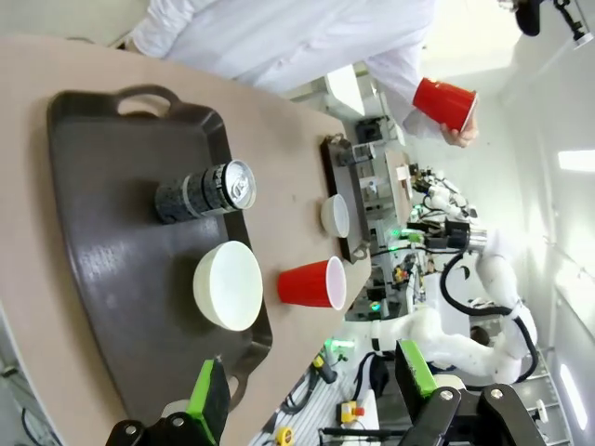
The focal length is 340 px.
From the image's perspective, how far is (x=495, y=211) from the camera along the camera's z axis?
13.842 ft

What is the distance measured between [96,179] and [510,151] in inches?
200.32

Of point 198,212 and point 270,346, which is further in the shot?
point 270,346

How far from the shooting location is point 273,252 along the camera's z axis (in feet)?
2.033

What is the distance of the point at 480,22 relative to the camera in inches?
114.83

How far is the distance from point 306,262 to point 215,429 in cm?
62.7

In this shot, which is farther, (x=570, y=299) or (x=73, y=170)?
(x=570, y=299)

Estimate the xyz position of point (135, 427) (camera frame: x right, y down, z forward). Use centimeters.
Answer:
(-4.9, 6.2, 8.6)

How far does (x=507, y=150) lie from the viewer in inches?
158.59

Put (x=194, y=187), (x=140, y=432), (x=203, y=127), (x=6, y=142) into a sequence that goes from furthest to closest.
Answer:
(x=203, y=127) > (x=194, y=187) > (x=6, y=142) > (x=140, y=432)

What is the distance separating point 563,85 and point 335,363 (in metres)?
3.105

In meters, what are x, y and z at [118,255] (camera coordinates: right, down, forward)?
(-0.187, 0.028, 0.335)

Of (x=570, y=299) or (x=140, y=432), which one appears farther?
(x=570, y=299)

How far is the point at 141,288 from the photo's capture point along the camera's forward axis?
357 millimetres

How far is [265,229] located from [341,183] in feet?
1.440

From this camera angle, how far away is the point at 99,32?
1070 mm

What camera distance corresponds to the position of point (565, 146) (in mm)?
2394

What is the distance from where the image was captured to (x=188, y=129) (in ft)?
1.503

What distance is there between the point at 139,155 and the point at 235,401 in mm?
333

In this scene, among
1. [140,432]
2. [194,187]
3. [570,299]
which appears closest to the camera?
[140,432]

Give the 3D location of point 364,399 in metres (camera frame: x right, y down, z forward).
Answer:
(0.315, 0.712, 1.279)

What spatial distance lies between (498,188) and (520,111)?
1.196 m

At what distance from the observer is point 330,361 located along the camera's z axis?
40.33 inches
